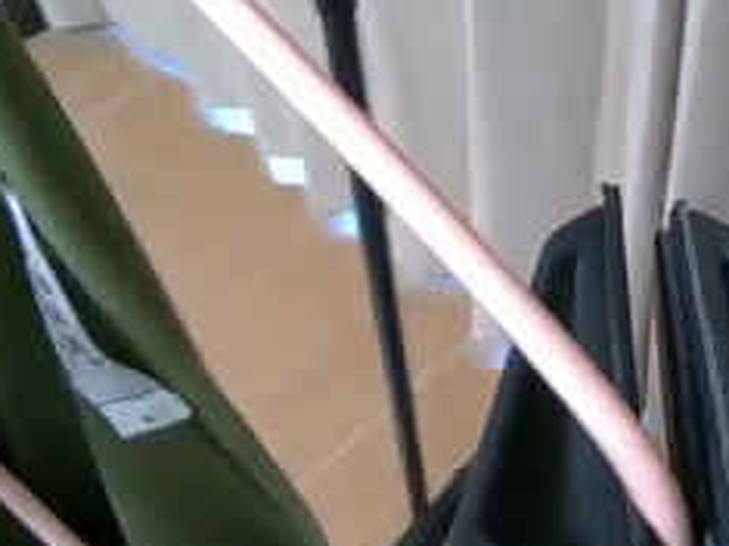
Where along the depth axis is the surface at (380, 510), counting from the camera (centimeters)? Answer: 120.9 centimeters
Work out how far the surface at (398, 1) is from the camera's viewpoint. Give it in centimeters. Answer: 91.1 centimeters
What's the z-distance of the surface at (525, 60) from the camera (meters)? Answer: 0.788 meters
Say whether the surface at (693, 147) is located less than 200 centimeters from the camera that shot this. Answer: Yes
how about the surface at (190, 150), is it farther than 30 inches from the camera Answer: Yes
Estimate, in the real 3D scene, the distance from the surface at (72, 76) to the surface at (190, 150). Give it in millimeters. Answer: 306 millimeters
